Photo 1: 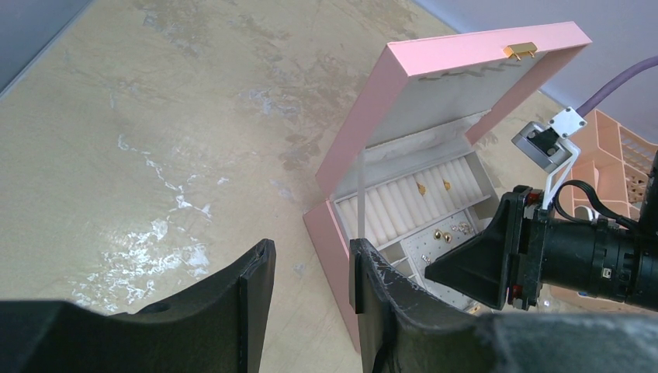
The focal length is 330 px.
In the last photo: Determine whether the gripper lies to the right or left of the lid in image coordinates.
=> Left
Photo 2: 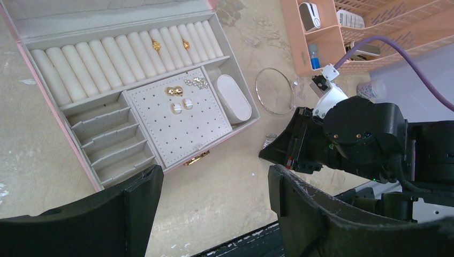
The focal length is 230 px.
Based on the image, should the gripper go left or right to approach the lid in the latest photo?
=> Left
